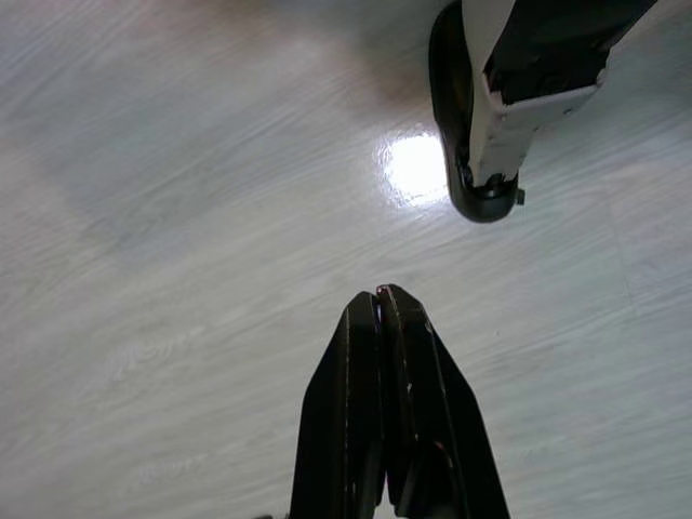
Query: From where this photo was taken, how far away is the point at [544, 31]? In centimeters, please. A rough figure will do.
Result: around 20 centimeters
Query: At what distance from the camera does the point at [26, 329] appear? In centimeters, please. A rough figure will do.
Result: around 54 centimeters
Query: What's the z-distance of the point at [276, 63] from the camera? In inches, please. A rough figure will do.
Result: around 16 inches
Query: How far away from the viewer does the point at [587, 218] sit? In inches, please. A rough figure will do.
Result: around 18 inches
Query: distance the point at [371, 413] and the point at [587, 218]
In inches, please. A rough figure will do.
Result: around 18 inches
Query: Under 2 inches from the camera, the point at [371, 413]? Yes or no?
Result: no
